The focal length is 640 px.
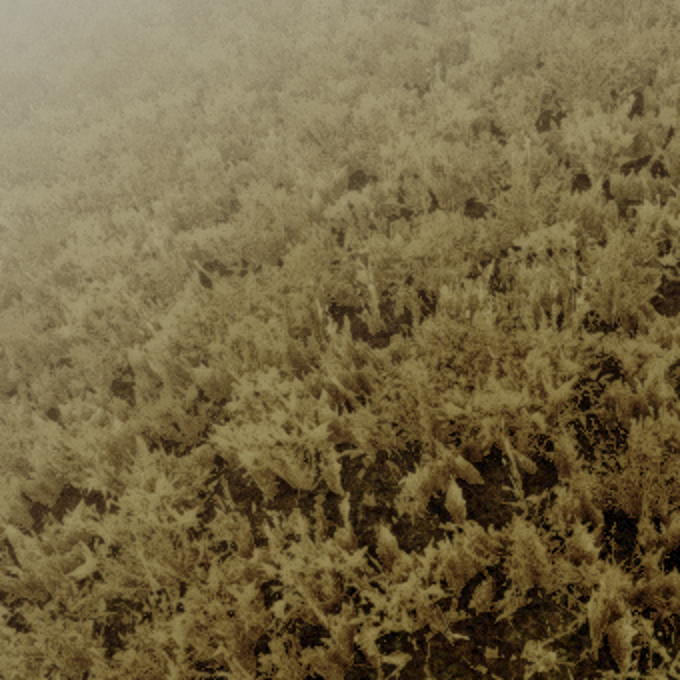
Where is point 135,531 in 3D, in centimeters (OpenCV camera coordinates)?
(-107, 97, 336)

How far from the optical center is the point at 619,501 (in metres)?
3.19

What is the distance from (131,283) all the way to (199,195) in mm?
1238

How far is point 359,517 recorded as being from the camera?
146 inches

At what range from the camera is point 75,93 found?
9.90 meters

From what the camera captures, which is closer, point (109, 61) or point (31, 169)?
point (31, 169)

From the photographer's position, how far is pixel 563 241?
451 centimetres

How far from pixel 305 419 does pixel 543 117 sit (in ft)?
12.7

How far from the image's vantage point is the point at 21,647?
10.8 ft

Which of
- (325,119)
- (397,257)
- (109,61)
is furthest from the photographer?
(109,61)

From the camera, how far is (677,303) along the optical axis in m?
4.07

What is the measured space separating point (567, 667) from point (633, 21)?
570 centimetres

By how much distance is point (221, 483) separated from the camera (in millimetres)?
4012

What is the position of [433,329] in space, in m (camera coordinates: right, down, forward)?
(0.57, -0.09, 4.02)

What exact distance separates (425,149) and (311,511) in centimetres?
296

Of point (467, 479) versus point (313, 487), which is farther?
point (313, 487)

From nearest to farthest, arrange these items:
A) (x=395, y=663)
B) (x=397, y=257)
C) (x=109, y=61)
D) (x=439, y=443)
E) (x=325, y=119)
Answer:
1. (x=395, y=663)
2. (x=439, y=443)
3. (x=397, y=257)
4. (x=325, y=119)
5. (x=109, y=61)

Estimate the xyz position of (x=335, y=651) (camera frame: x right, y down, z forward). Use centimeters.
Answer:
(-3, 141, 307)

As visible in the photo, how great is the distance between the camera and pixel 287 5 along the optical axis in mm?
9481

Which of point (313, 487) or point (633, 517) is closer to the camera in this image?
point (633, 517)

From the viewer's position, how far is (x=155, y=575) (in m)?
3.69

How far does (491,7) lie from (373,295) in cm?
464

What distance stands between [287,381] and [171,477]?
0.93m
